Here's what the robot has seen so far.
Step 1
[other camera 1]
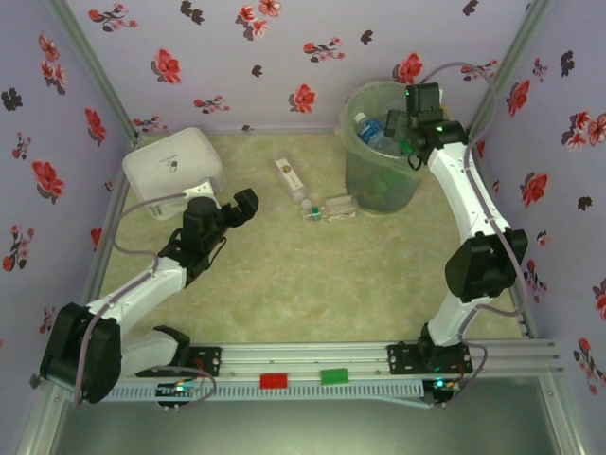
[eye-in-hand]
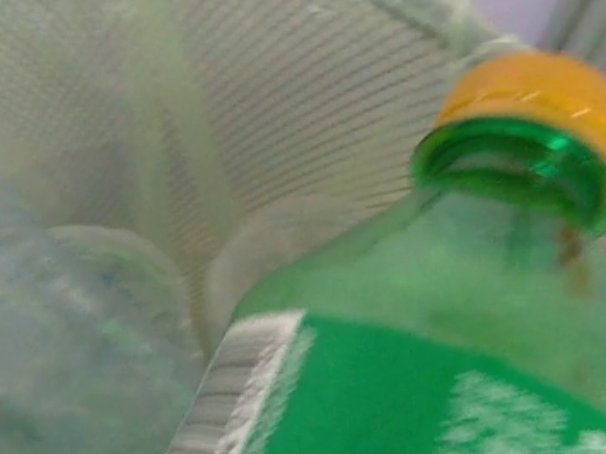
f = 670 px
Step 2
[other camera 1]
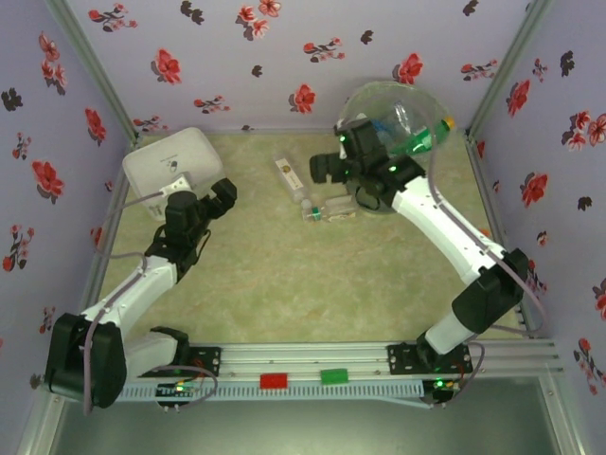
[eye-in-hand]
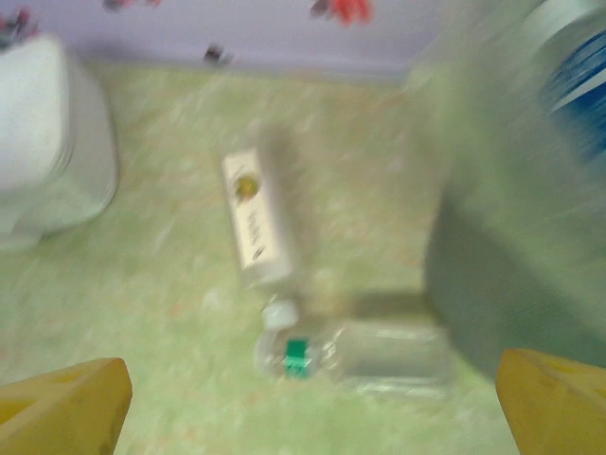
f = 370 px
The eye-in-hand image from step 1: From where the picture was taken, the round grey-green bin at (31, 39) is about 180 millimeters away.
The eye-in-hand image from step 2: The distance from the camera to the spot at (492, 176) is 121 millimeters.
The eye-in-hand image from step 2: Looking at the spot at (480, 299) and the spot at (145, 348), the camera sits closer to the spot at (480, 299).
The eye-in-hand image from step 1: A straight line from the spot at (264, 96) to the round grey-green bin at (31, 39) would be 66 millimeters long.
